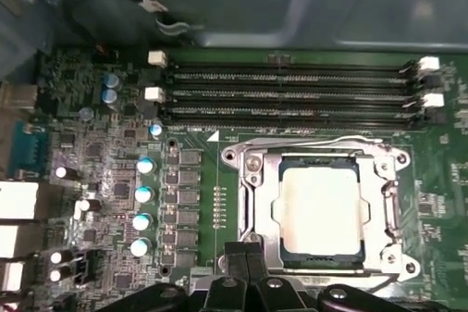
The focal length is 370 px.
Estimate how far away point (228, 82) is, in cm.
20.9
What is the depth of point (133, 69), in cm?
21.3
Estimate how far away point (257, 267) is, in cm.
13.2
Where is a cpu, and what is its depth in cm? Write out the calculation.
Location: (322, 205)
Endpoints: (316, 166), (316, 255)
Size in the image = 255 - 166 = 89 px
True size ≈ 4.4 cm
Distance = focal length * true size / size in the image = 370 * 4.4 / 89 = 18.3 cm
